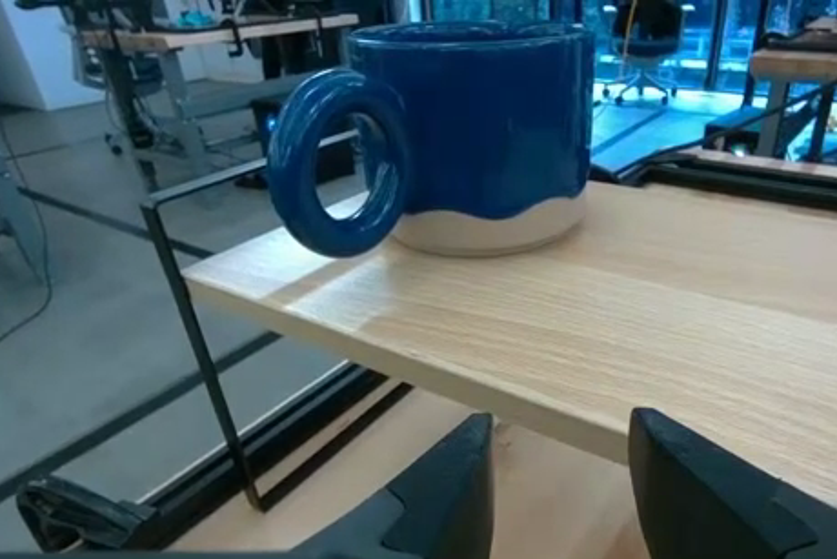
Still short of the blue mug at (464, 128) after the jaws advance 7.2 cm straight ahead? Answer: Yes
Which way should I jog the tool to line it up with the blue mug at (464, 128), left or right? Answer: Going by the photo, left.
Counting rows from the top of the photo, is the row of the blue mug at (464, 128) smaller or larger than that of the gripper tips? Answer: The row number is smaller for the blue mug at (464, 128).
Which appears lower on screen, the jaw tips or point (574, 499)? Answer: Point (574, 499) is lower in the photo.
